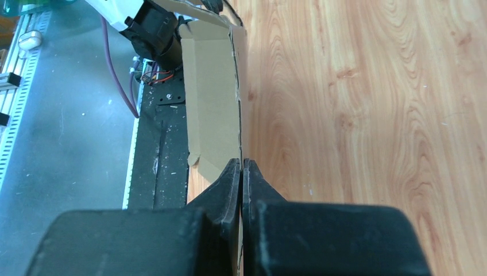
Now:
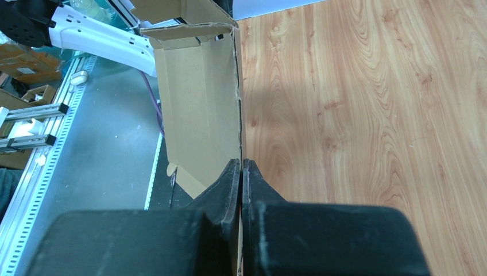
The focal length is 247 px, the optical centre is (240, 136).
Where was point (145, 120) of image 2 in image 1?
[117, 93]
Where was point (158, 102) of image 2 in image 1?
[132, 71]
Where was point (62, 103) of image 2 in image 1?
[12, 72]
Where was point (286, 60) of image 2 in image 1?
[289, 16]
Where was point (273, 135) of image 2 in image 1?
[274, 111]
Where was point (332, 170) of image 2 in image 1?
[347, 153]
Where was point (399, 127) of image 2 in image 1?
[430, 101]
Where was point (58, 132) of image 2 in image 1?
[12, 109]
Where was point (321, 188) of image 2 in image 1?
[334, 175]
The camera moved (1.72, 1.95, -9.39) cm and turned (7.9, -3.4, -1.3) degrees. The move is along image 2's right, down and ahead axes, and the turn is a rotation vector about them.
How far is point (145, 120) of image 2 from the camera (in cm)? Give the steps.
Same point in image 1: (117, 93)
Lens distortion: small
Without the rotation = (117, 93) rotated by (-7.9, 3.4, 1.3) degrees = (137, 126)
Disparity in x = 137 - 145 = -8 px, too small to triangulate
Depth by eye ≈ 66.0 cm
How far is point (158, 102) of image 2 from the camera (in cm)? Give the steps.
Same point in image 1: (132, 71)
Lens distortion: small
Without the rotation = (132, 71) rotated by (-7.9, 3.4, 1.3) degrees = (153, 105)
Disparity in x = 153 - 158 = -5 px, too small to triangulate
Depth by eye ≈ 66.7 cm
